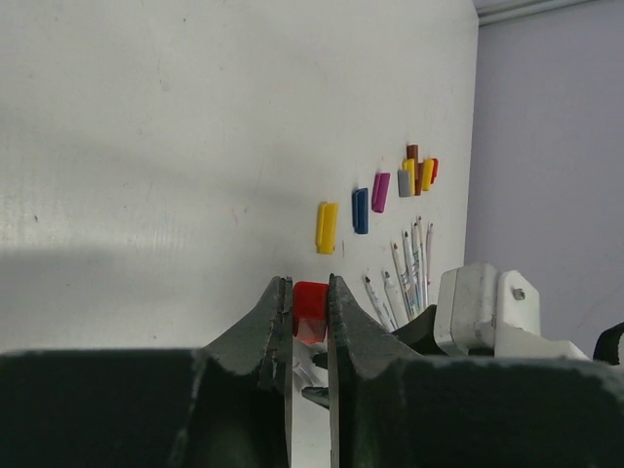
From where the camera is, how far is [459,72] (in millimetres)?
638

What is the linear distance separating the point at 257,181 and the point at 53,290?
12.7 cm

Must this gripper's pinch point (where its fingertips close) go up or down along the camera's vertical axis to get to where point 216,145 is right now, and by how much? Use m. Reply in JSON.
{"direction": "up", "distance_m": 0.069}

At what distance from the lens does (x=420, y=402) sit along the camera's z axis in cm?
3.1

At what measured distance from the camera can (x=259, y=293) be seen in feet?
0.810

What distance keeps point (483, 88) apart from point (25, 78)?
32.31 inches

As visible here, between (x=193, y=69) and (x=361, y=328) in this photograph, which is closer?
(x=361, y=328)

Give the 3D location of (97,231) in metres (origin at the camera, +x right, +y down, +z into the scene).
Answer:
(-0.090, -0.003, 0.158)

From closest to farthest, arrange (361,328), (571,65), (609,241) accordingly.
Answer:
(361,328) → (609,241) → (571,65)

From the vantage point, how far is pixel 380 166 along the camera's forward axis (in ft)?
1.285

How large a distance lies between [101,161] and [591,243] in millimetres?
769

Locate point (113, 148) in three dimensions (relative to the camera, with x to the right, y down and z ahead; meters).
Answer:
(-0.085, -0.038, 0.162)

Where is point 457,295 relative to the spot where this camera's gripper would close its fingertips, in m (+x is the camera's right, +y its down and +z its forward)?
(0.067, 0.009, 0.028)

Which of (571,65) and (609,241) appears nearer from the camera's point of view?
(609,241)

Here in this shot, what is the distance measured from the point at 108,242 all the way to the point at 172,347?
0.208 ft

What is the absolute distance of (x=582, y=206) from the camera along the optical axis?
26.53 inches

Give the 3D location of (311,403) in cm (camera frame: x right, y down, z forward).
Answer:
(-0.1, 13.3, 30.6)

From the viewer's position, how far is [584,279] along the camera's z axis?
0.667 meters

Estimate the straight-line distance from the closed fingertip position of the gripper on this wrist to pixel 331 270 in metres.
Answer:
0.173

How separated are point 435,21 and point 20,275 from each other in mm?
563

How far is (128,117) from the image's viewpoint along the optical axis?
0.548 feet

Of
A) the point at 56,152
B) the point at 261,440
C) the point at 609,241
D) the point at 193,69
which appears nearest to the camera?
the point at 261,440

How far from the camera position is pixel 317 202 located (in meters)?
0.297

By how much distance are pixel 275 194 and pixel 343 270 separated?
0.114 meters

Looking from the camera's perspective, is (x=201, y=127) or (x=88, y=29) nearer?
(x=88, y=29)

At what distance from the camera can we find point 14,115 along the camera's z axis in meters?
0.133

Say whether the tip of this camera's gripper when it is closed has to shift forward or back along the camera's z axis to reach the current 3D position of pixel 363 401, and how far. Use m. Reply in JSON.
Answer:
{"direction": "back", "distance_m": 0.102}
